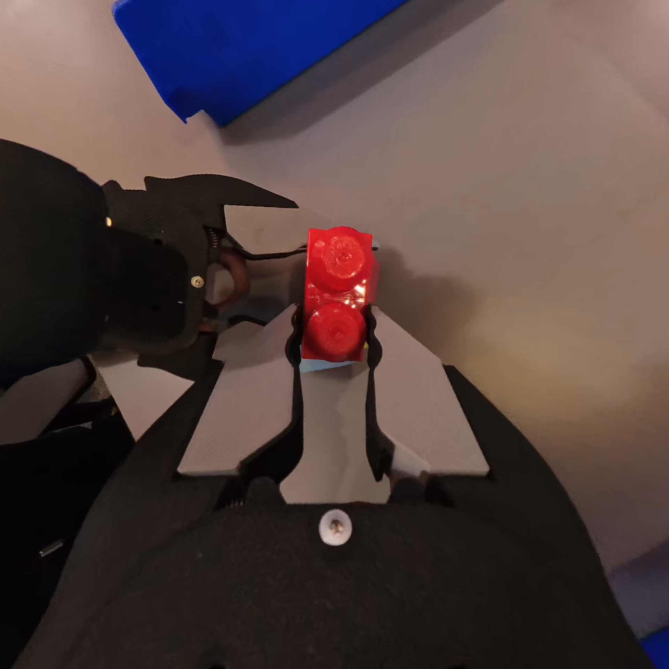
Q: Which is at less depth: the glossy red two-stud plastic brick at (338,289) or the spot at (434,401)?
A: spot at (434,401)
Q: Which is at less depth: the spot at (119,55) or the spot at (432,42)?
A: spot at (432,42)
Q: Measure the glossy red two-stud plastic brick at (338,289) to the spot at (666,363), straight line. Report lengths in cm. Round it.
A: 22
Q: please estimate depth for the spot at (505,13)
Report lengths in cm. Round it.
A: 20
Q: Where along the depth axis is the spot at (666,363), counting from the camera, in cm? Round it.
A: 18
Q: how far the spot at (505,13) from the spot at (432,42)
Report lengths in cm. Round it.
A: 5
Q: Is the spot at (524,397) more distant from the camera than 43 cm? (yes/no)
A: no
